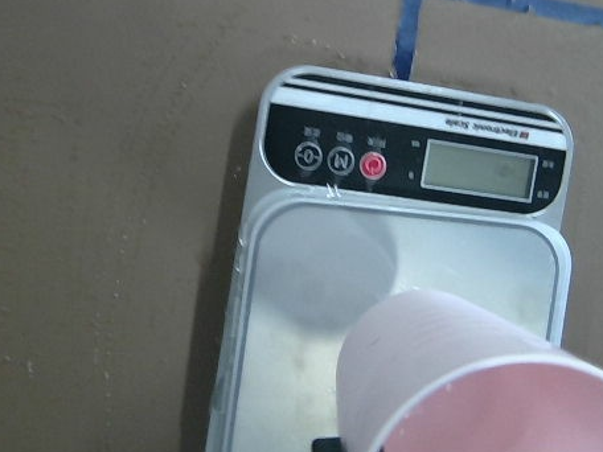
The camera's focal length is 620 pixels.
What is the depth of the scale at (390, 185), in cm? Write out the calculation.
Actual size ≈ 14.8 cm
Edge pixels: (236, 259), (564, 310)
Size in pixels = √((564 − 236)² + (310 − 259)²) = 332 px
Depth = focal length × actual size / size in pixels = 620 × 14.8 / 332 = 27.6 cm
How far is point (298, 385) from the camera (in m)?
0.256
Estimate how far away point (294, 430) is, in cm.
25.7
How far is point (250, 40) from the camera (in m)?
0.277
